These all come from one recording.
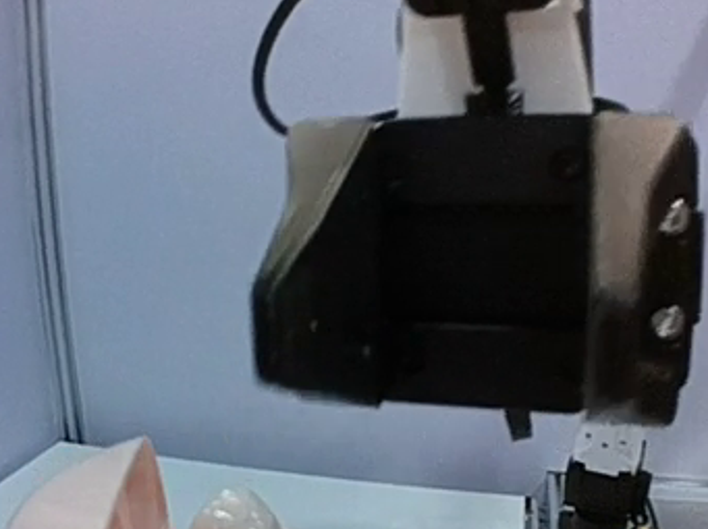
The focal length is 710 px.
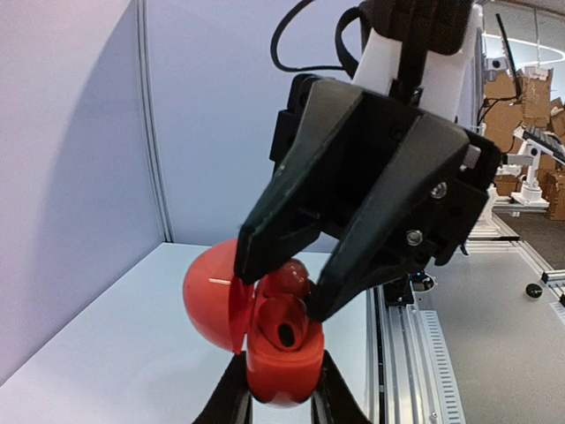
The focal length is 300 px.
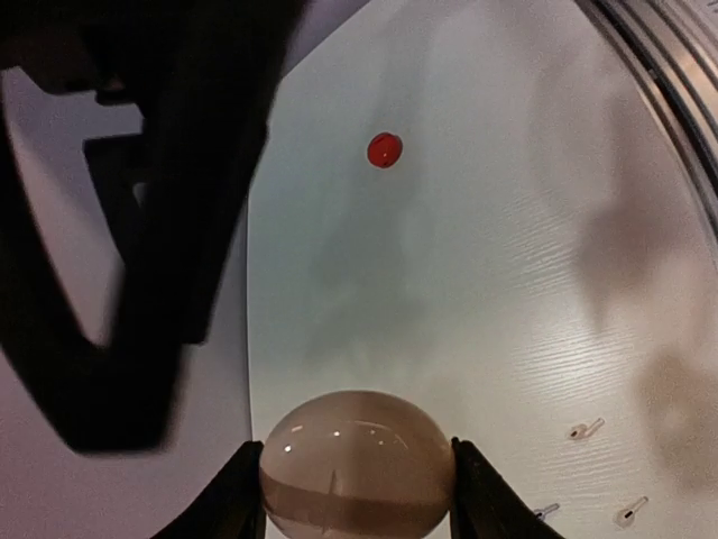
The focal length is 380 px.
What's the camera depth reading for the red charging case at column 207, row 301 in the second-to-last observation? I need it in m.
0.075
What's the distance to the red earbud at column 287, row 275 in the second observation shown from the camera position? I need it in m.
0.086
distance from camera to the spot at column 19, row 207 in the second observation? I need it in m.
0.484
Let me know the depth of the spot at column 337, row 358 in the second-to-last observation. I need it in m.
0.508
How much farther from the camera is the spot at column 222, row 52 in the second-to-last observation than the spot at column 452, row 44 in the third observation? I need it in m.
0.352
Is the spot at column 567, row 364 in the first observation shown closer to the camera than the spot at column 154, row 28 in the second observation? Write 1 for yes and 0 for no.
1
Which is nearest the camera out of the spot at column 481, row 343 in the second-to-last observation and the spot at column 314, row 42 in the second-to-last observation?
spot at column 481, row 343 in the second-to-last observation
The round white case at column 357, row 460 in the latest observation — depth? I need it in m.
0.076
